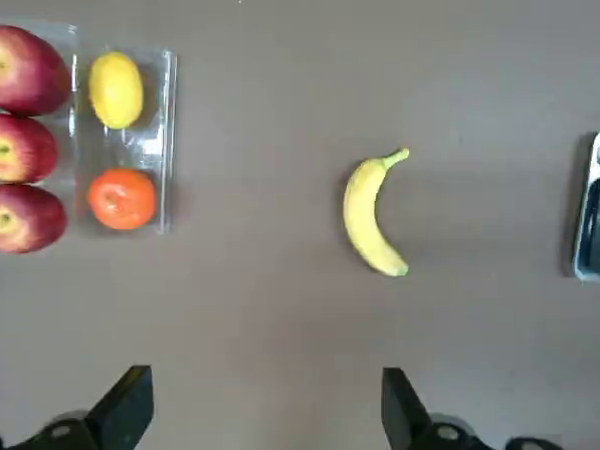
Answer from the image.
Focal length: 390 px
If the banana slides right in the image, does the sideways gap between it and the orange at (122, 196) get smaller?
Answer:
no
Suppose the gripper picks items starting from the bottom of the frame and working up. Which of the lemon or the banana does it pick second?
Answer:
the lemon
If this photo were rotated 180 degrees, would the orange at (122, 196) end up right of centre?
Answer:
yes
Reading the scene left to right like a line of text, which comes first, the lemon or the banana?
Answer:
the lemon
